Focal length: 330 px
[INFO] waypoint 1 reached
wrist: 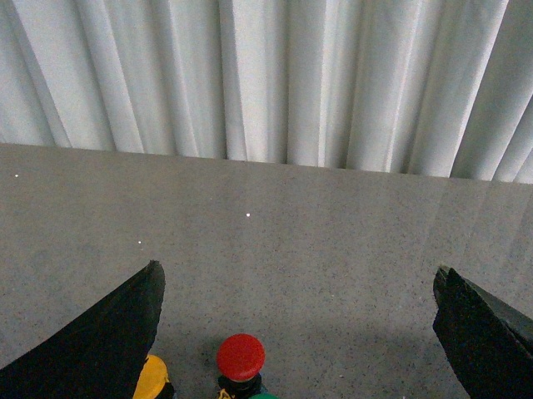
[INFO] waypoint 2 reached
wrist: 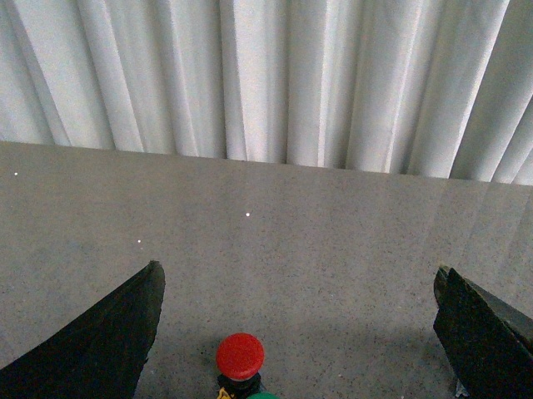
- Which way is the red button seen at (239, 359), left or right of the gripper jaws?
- left
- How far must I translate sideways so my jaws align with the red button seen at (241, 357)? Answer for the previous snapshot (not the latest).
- 2.8 cm to the left
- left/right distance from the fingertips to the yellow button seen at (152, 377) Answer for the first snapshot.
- 9.3 cm to the left
